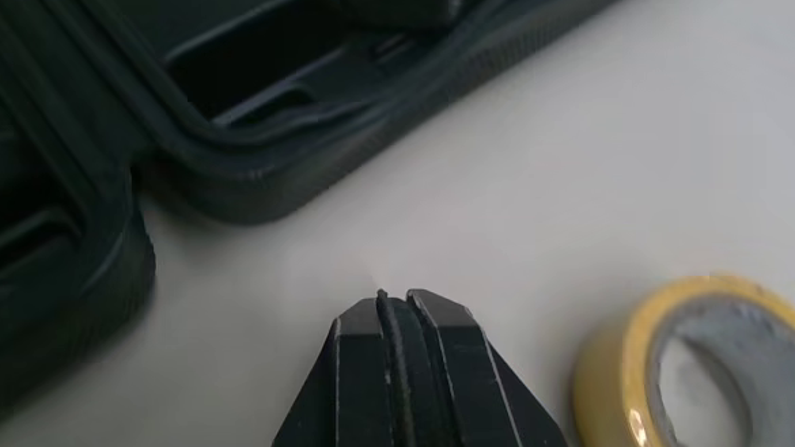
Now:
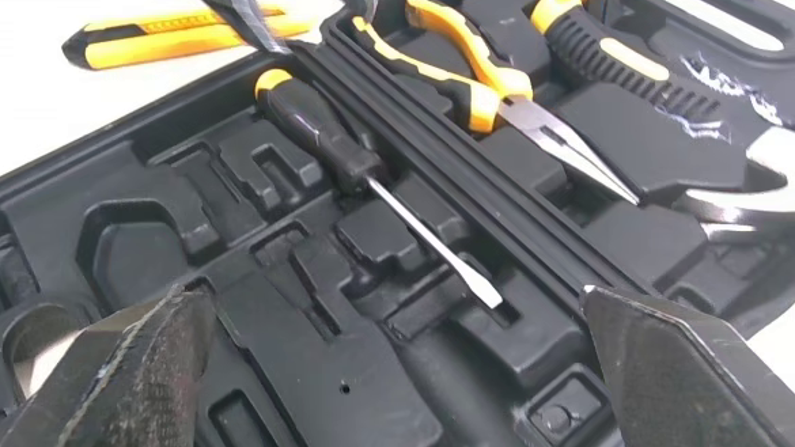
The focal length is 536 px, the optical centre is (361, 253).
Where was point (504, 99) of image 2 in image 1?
out of view
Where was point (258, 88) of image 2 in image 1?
out of view
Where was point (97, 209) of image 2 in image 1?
out of view
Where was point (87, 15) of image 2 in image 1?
out of view
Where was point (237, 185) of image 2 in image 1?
out of view
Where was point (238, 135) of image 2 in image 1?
out of view
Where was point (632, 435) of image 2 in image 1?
on the gripper
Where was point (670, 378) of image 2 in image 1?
on the gripper
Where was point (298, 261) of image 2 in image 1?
out of view
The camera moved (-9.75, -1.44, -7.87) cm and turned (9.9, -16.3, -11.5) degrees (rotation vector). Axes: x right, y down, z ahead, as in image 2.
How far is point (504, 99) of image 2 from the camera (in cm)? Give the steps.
Same point in image 1: out of view, so can't triangulate
Depth ≈ 23.4 cm
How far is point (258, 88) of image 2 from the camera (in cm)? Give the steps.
Same point in image 1: out of view, so can't triangulate
Depth ≈ 25.1 cm
